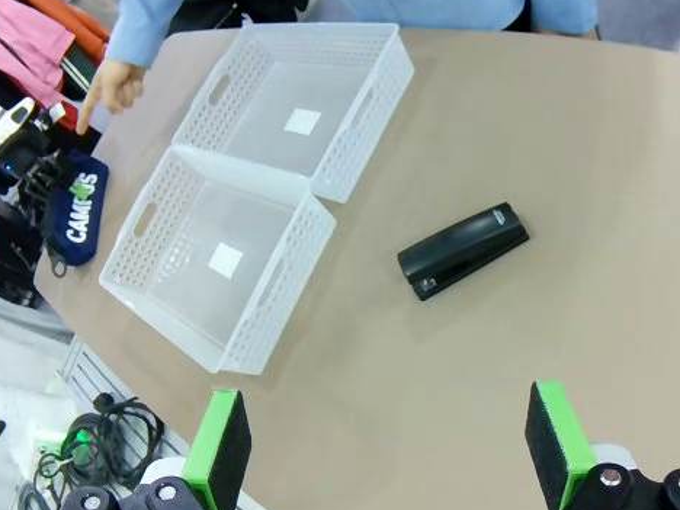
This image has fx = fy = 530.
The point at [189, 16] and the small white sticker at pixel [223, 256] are 198.3 cm apart.
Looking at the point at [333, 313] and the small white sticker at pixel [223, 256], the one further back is the small white sticker at pixel [223, 256].
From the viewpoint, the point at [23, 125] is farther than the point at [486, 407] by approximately 34.0 cm.
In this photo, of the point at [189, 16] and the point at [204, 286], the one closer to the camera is the point at [204, 286].
